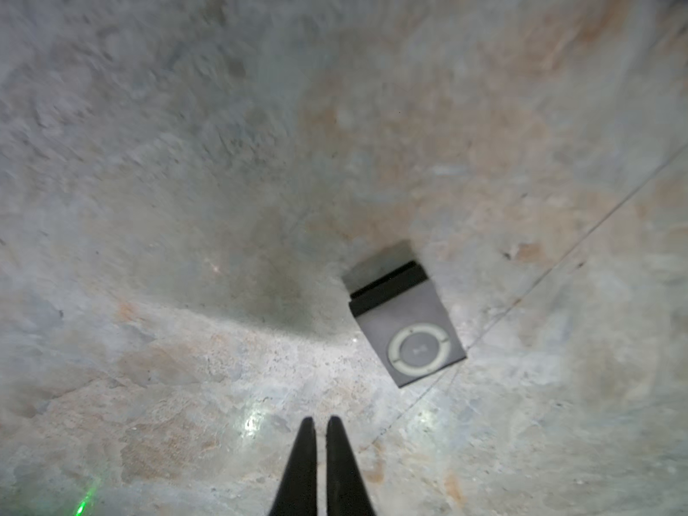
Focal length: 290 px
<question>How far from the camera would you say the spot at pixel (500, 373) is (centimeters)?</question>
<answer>12.8 cm</answer>
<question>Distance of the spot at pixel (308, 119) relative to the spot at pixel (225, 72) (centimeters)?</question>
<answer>2.7 cm</answer>
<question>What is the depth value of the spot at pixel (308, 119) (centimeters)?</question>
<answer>9.0 cm</answer>
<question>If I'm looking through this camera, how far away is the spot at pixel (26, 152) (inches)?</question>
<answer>3.4 in</answer>
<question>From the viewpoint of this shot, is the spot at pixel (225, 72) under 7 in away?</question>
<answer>Yep</answer>
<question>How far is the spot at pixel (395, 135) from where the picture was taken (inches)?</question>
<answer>3.7 in</answer>
